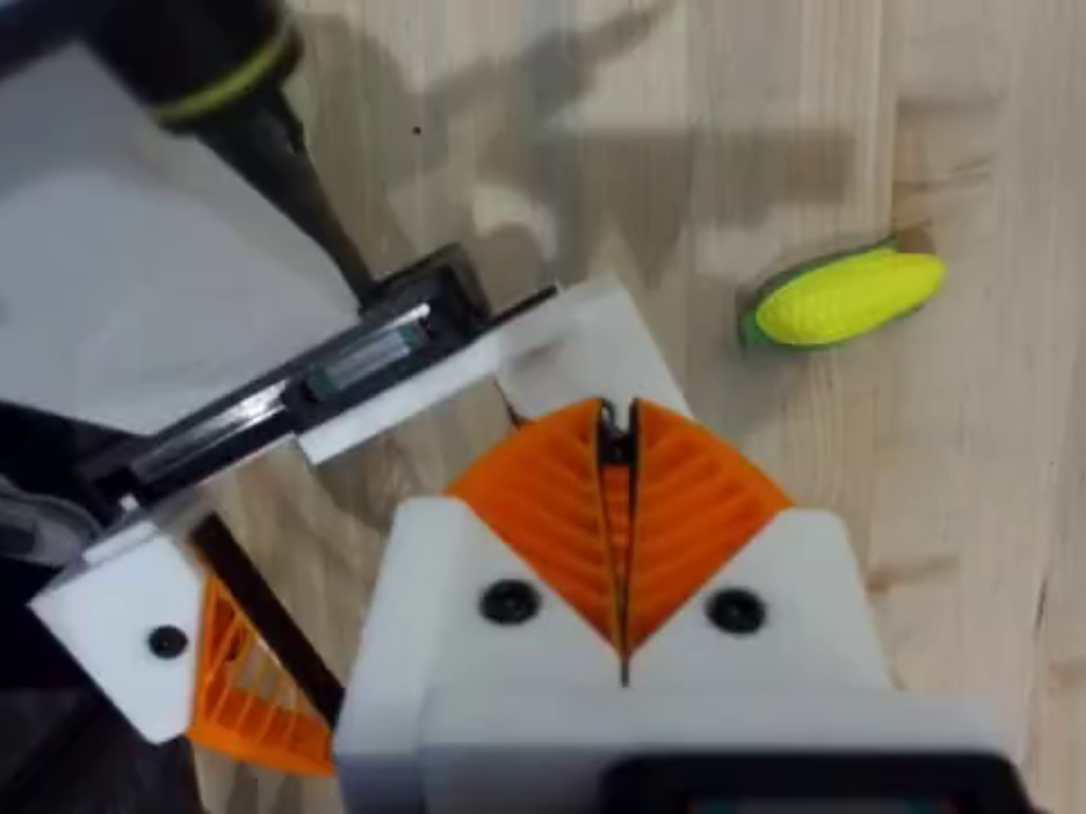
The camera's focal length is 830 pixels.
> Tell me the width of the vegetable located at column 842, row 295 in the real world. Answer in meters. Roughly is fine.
0.04
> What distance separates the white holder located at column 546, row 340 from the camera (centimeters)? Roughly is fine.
20
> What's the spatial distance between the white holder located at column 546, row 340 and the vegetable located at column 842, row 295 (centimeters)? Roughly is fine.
19
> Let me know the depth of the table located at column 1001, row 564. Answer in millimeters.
417
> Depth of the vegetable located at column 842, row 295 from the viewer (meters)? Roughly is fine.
0.35
